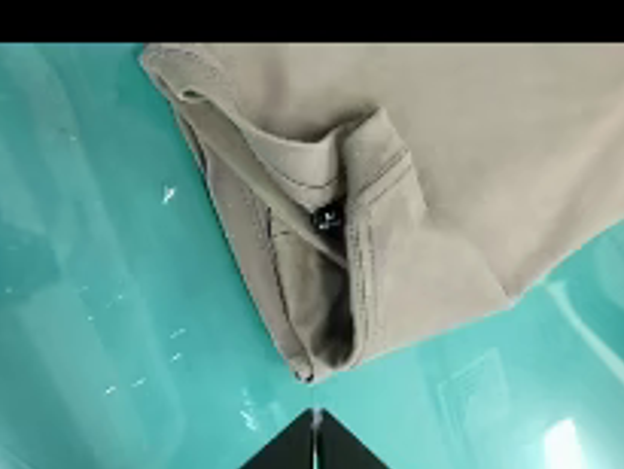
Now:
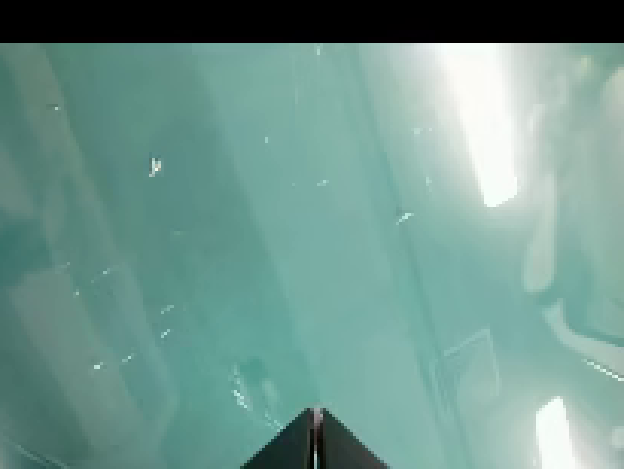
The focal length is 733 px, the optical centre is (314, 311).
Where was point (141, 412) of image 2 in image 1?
[150, 434]
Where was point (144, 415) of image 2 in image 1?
[153, 437]
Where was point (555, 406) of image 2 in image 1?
[565, 427]
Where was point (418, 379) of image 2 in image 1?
[427, 400]
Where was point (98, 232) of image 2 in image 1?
[109, 258]
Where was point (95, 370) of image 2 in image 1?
[107, 393]
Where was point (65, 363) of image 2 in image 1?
[75, 387]
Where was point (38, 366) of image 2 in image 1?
[48, 390]
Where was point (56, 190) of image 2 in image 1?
[68, 216]
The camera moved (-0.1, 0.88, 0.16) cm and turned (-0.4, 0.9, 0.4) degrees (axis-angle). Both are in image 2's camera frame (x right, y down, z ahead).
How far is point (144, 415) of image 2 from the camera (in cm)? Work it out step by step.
In image 1: (153, 437)
Lens distortion: small
With the camera's turn undone = (153, 437) rotated by (0.4, -0.9, -0.4) degrees = (142, 433)
Shift in y = 433 - 415 = 18 px
Pixels from centre = 433 - 311 = 122 px
Depth = (focal length · move down - pixels from centre · move ahead) / shift = (733 · 0.88 - 122 · 0.16) / 18 = (645.04 - 19.52) / 18 = 625.52 / 18 = 34.8 cm
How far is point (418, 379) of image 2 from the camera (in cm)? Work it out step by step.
In image 1: (427, 400)
Lens distortion: small
With the camera's turn undone = (427, 400) rotated by (0.4, -0.9, -0.4) degrees = (416, 394)
Shift in y = 394 - 379 = 15 px
Pixels from centre = 394 - 311 = 83 px
Depth = (focal length · move down - pixels from centre · move ahead) / shift = (733 · 0.88 - 83 · 0.16) / 15 = (645.04 - 13.28) / 15 = 631.76 / 15 = 42.1 cm
